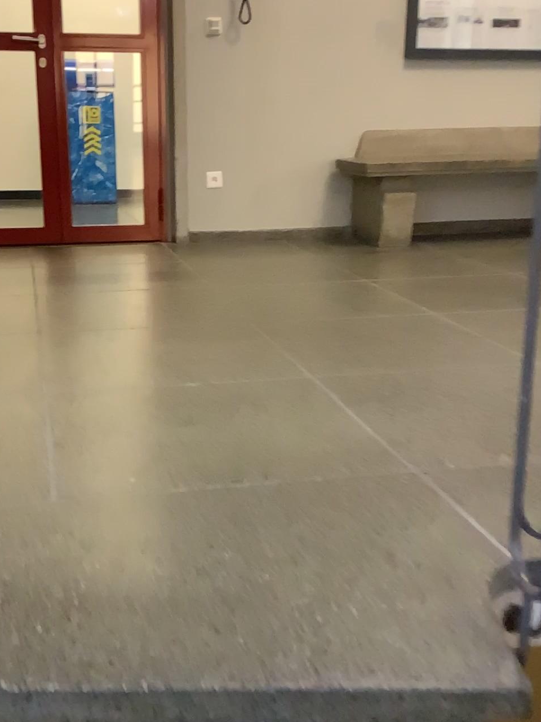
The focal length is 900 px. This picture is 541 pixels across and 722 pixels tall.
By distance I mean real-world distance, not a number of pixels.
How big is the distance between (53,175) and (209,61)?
105 centimetres

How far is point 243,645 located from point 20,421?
1.03m

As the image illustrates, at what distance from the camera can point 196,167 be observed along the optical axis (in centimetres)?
487

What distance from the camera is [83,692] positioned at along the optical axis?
3.77 feet

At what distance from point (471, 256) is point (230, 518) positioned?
3.13m

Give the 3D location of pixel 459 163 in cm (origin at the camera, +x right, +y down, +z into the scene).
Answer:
(100, -105, 479)

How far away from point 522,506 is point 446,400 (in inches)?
23.4

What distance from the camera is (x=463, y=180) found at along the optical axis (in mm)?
4670

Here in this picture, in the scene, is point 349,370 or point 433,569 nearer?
point 433,569

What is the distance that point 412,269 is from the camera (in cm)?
408

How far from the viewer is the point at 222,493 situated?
5.62 feet

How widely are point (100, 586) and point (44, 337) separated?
1.60 meters

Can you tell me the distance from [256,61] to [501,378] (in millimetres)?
3024

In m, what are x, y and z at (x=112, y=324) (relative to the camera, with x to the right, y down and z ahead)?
(-0.53, -0.12, 3.00)

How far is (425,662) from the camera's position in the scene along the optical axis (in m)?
1.22

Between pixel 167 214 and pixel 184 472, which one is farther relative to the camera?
pixel 167 214

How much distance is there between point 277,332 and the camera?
2.93 meters

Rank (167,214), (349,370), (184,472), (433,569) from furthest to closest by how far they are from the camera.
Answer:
1. (167,214)
2. (349,370)
3. (184,472)
4. (433,569)

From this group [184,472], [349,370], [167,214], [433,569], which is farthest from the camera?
[167,214]

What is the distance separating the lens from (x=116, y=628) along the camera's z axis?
1.26 m

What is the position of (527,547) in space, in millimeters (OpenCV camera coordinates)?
(448, 328, 1614)

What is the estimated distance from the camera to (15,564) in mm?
1422
